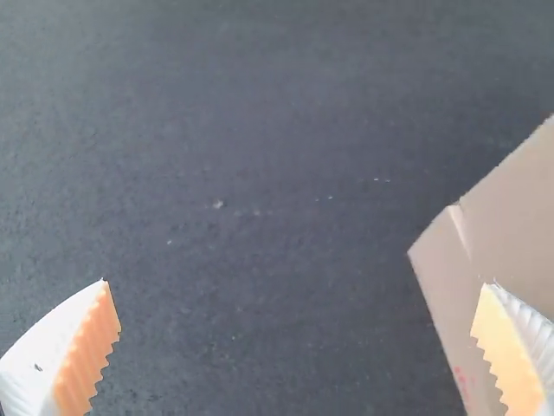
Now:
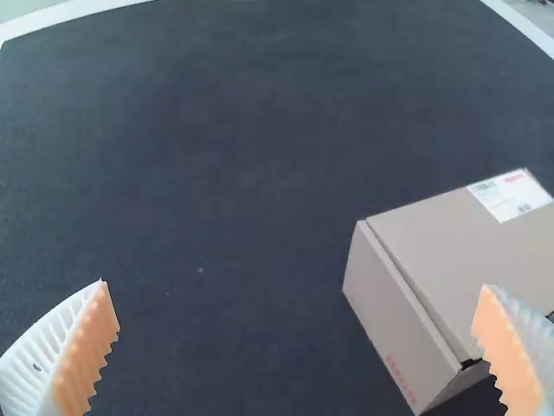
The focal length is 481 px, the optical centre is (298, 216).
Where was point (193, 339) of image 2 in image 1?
[204, 315]
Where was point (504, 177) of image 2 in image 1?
out of view
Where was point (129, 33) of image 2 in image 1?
out of view
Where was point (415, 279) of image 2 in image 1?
hidden
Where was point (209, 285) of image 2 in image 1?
[229, 230]
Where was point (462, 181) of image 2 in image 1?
out of view
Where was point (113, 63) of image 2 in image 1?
out of view
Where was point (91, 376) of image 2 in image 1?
on the gripper
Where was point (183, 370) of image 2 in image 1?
[190, 361]
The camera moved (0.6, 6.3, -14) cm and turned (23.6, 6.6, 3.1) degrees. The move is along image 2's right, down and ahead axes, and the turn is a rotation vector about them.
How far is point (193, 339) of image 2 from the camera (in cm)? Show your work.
Same point in image 1: (204, 315)
Lens distortion: too large to triangulate
Estimated depth ~ 34.8 cm
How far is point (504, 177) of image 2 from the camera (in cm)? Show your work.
Same point in image 1: out of view, so can't triangulate
Estimated depth ~ 35.5 cm
